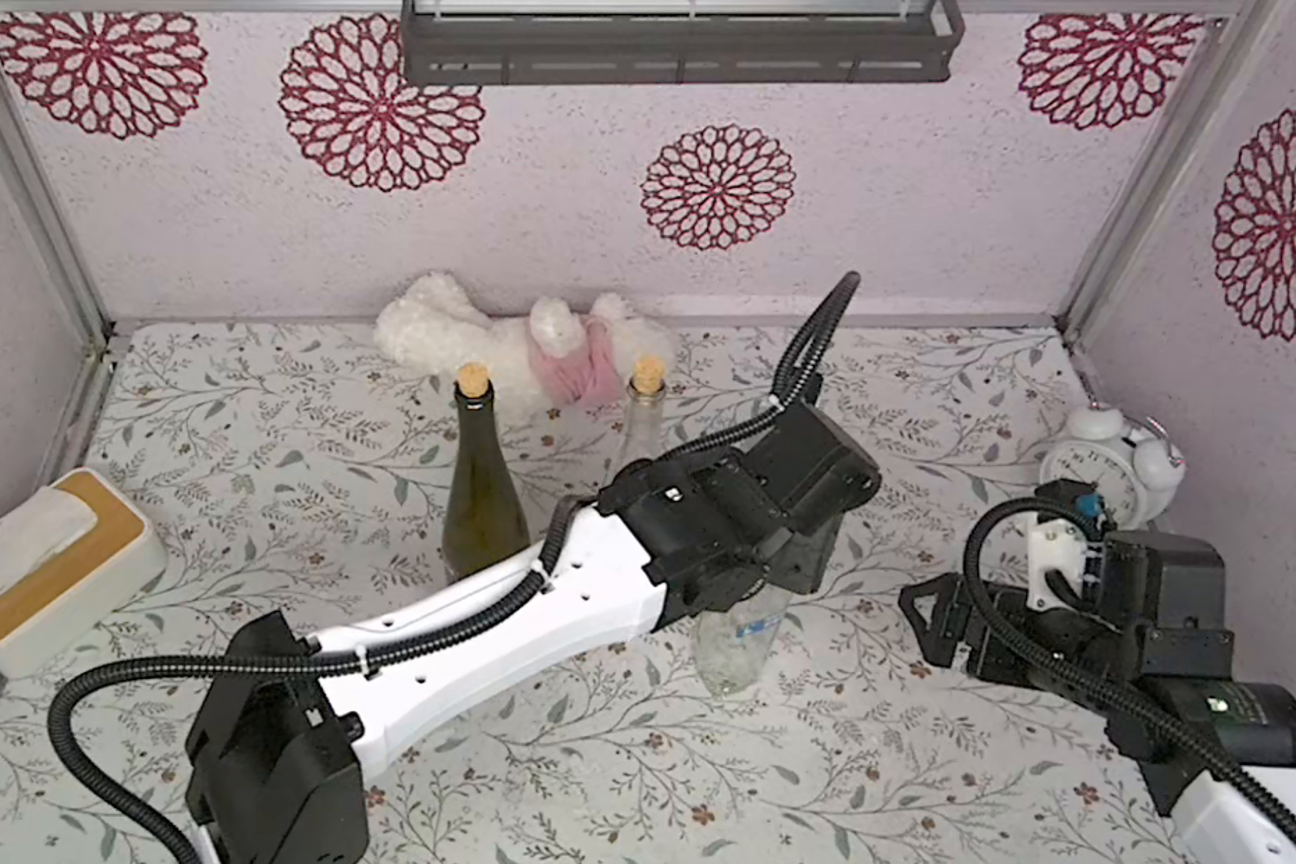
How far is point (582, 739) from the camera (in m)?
0.919
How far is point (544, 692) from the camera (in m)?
0.945
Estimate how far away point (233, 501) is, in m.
1.081
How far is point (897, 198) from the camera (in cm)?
115.7
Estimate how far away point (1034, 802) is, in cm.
88.0
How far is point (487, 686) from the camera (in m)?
0.512
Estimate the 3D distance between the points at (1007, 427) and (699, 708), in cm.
49.9
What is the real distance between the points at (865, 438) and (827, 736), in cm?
35.5
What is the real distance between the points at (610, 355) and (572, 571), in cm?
57.7
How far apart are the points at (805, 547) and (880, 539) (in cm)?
38.4
